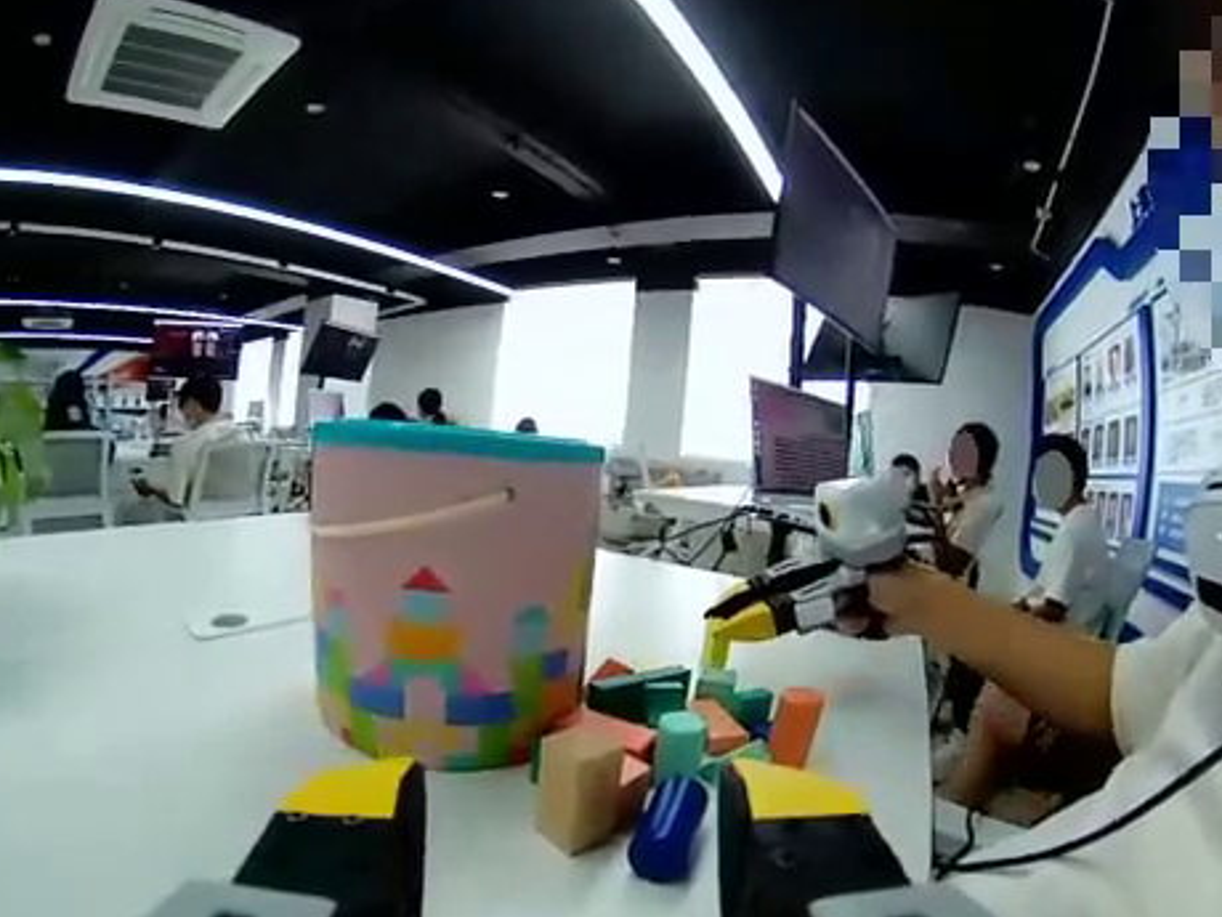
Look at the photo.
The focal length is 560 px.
what's the real distance the bucket at (452,530) to the wooden cube at (583,756)
(a) 13.2 cm
(b) 6.0 cm
(a)
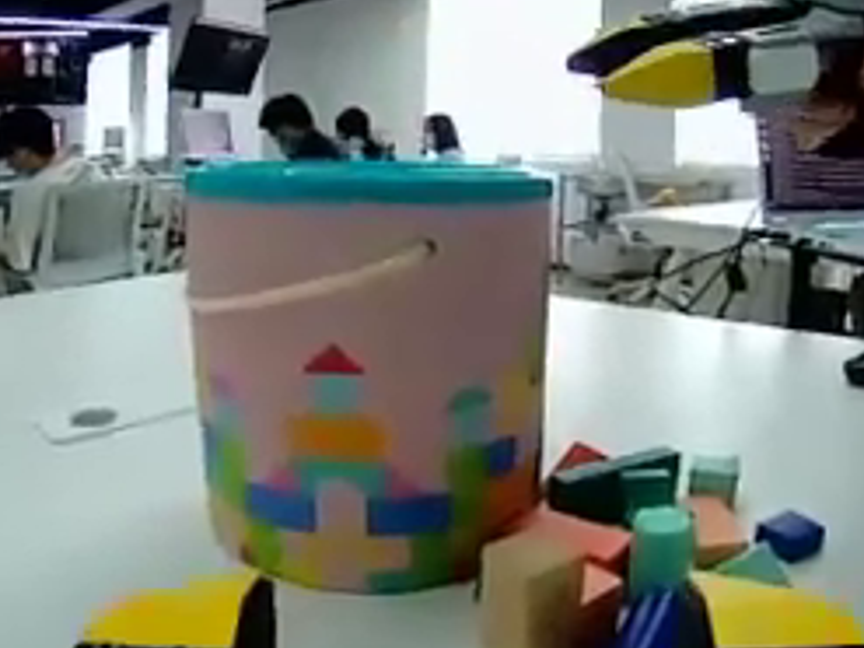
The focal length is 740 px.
what's the real distance the teal block at (659,530) to the wooden block at (533,576)
(a) 4.3 cm
(b) 35.0 cm
(c) 17.4 cm
(d) 8.6 cm
(d)
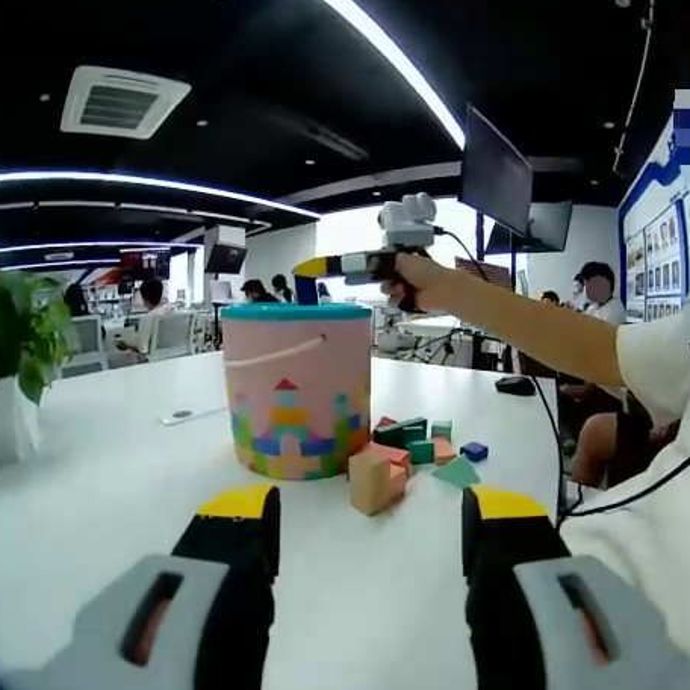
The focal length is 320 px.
what's the real distance the pink toy bucket at (297,360) to the orange block at (444,448)
(a) 23.0 cm
(b) 46.3 cm
(c) 11.4 cm
(d) 93.6 cm
(a)
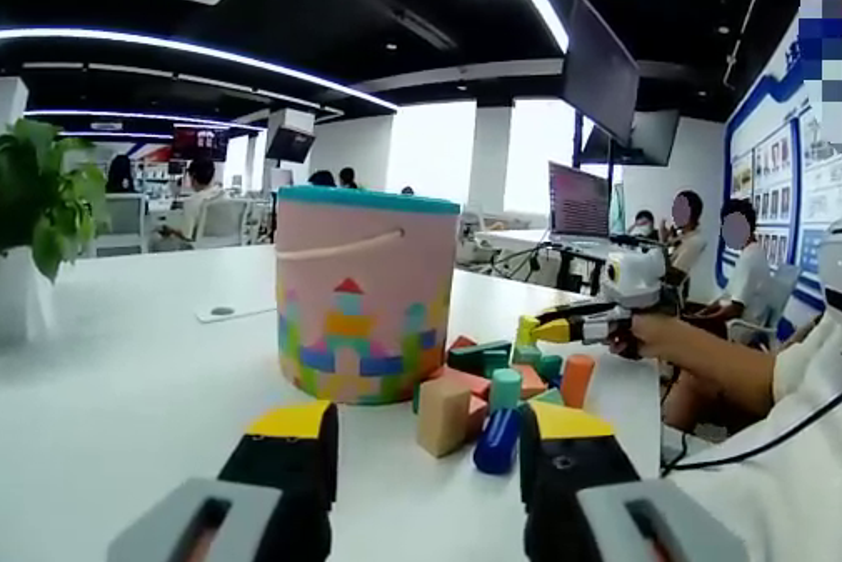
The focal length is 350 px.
what's the real distance the wooden cube at (442,397) to the bucket at (365,257)
(a) 6.6 cm
(b) 25.7 cm
(c) 13.0 cm
(c)
